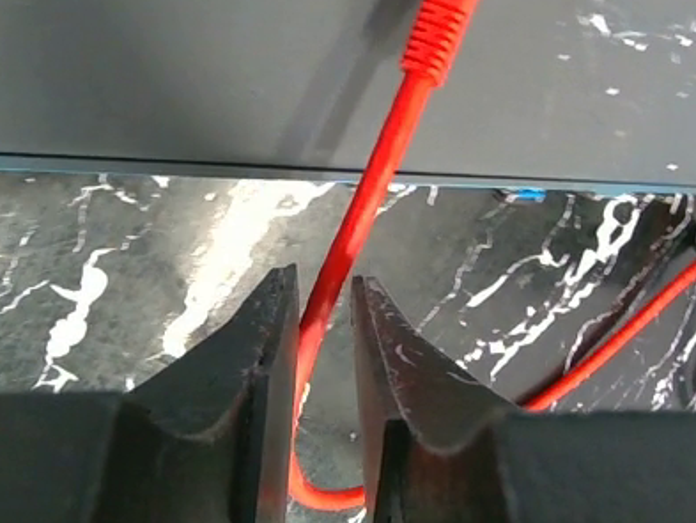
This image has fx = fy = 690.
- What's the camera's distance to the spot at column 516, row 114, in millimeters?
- 175 millimeters
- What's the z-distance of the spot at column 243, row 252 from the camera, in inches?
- 8.2 inches
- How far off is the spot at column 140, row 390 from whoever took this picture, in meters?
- 0.085 meters
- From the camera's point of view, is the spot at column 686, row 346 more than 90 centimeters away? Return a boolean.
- False
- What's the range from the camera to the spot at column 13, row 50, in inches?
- 4.3 inches
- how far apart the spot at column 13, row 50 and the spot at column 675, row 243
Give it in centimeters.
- 30.3 centimeters
